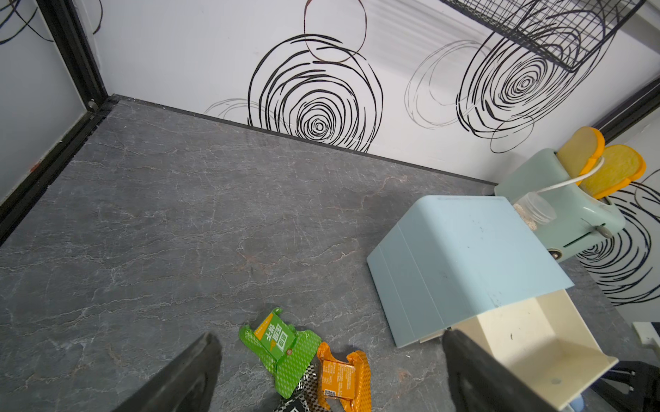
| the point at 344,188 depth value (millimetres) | 499 |
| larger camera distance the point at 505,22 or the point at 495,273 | point at 505,22 |
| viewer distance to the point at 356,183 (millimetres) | 520 |
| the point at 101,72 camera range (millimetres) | 441 |
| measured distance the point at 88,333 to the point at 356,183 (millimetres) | 446 |
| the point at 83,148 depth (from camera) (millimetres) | 360 |
